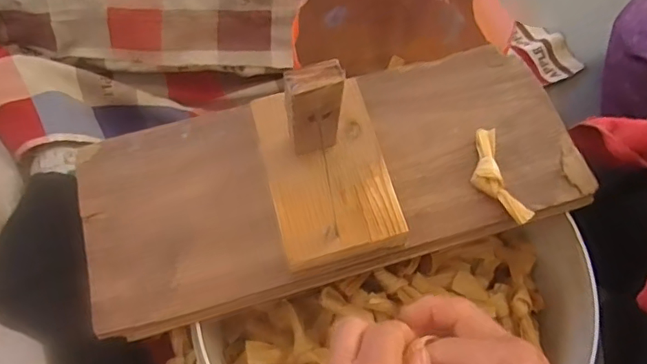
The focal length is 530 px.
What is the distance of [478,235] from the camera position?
0.406 m

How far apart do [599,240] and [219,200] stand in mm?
333

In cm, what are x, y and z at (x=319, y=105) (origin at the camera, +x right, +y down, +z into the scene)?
(-0.3, -4.5, 31.5)

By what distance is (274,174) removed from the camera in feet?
1.309

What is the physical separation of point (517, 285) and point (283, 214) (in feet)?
0.689

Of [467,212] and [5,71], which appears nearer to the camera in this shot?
[467,212]

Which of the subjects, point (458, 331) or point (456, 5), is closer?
point (458, 331)

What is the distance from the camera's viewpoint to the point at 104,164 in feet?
1.384

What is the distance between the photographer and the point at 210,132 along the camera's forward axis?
0.434 m

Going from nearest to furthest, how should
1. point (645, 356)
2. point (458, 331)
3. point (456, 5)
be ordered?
point (458, 331) → point (645, 356) → point (456, 5)

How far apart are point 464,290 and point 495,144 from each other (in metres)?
0.123

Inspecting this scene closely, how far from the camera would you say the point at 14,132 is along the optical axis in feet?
2.158

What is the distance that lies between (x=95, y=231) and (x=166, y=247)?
5.5 centimetres

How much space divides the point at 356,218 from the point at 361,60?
380 millimetres

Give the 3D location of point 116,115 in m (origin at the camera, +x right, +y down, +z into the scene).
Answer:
(-0.295, -0.095, 0.756)

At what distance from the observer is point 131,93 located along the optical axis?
2.418 ft

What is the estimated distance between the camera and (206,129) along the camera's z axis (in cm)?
43.5

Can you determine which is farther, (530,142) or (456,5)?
(456,5)

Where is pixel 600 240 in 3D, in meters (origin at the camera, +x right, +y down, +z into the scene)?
(0.245, 0.051, 0.468)

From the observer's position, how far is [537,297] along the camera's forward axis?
0.475 m

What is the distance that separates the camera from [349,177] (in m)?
0.396

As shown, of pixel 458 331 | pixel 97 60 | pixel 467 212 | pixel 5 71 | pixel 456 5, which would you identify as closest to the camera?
pixel 458 331

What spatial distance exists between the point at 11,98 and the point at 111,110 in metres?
0.125
